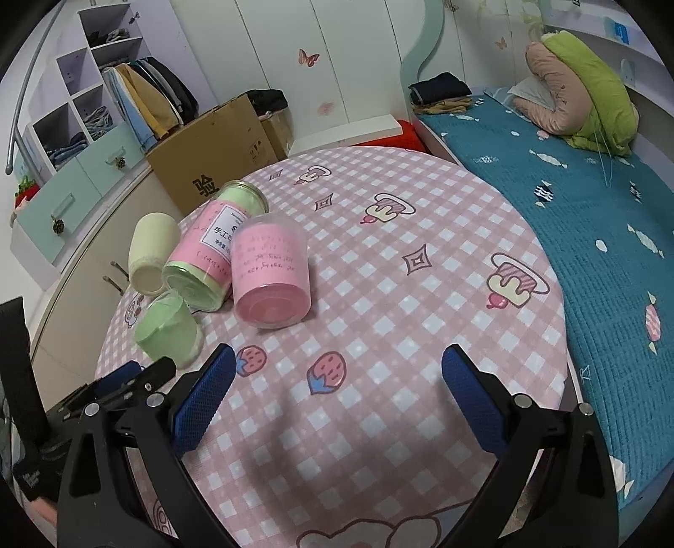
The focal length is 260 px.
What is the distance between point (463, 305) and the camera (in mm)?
166

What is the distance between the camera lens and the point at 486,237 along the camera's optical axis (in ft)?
0.643

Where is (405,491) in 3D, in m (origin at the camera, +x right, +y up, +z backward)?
(0.038, -0.118, -0.102)

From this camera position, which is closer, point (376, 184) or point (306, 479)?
point (306, 479)

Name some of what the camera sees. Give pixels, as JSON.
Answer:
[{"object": "teal cover", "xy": [590, 211]}]

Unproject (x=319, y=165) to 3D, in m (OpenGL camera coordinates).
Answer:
(-0.027, 0.167, -0.374)

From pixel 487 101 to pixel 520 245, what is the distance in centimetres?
156.2

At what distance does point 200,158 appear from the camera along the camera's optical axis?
0.867 m

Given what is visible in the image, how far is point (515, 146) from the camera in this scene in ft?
2.497

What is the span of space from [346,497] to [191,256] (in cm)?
21.4

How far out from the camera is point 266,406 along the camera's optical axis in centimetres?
16.1

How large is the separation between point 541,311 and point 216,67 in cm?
178.6

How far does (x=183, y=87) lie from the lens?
1022mm

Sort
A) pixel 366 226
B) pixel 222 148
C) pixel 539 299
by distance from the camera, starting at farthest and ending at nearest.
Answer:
pixel 222 148 > pixel 366 226 > pixel 539 299

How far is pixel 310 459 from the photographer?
129mm

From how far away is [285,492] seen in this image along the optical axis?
0.383 feet

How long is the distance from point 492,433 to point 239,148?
3.466 feet

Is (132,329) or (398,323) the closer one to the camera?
(398,323)
